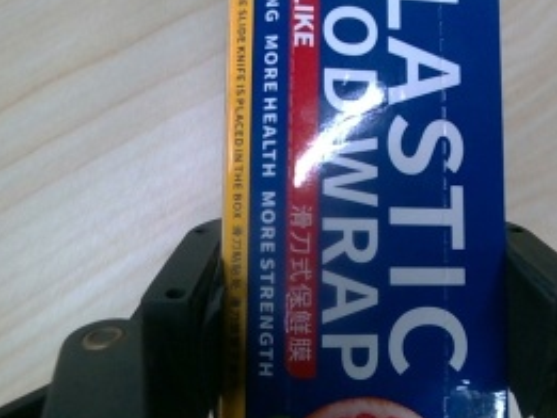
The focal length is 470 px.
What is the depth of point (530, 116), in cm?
15.2
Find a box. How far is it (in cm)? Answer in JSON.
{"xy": [365, 210], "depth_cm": 8.7}
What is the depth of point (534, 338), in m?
0.078
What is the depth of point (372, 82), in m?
0.090
